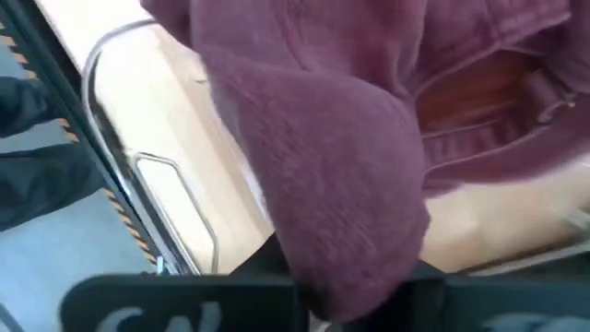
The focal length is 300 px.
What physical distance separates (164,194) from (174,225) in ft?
0.097

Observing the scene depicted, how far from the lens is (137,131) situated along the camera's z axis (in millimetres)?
238

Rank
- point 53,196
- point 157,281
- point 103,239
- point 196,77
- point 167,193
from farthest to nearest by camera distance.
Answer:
point 103,239
point 53,196
point 167,193
point 196,77
point 157,281

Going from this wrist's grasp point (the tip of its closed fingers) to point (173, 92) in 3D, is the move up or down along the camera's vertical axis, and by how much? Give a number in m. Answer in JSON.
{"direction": "up", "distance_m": 0.074}

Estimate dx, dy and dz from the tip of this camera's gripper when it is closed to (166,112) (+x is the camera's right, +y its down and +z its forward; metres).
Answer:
(-0.110, -0.060, 0.121)

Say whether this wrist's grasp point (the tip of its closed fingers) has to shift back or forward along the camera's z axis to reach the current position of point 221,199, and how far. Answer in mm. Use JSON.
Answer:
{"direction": "forward", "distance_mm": 137}

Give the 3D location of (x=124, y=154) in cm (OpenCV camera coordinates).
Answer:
(-14.0, -0.9, 24.5)

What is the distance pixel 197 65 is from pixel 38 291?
57.41 inches

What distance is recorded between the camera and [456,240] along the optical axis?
23.4 centimetres

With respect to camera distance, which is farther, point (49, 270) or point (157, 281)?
point (49, 270)

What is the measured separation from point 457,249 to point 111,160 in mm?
291

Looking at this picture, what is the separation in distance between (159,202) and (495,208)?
270 millimetres

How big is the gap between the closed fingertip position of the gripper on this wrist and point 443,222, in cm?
16.3

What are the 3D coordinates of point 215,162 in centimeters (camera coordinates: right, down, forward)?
(-6.3, -0.3, 23.8)

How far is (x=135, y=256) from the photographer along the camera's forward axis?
1075 mm

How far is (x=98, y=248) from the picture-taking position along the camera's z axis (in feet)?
3.556

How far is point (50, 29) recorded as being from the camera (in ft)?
0.729

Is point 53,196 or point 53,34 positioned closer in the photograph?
point 53,34

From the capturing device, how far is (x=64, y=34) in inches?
8.73

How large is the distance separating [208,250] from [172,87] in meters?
0.140

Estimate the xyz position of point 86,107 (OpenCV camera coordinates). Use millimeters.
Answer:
(-166, -47, 235)

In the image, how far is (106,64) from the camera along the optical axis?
8.84 inches

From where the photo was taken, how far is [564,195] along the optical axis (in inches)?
8.50

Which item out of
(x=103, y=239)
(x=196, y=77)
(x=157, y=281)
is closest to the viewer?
(x=157, y=281)

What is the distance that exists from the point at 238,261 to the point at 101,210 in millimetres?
1001

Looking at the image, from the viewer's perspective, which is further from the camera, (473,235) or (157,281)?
(473,235)

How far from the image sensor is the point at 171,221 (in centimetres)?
25.8
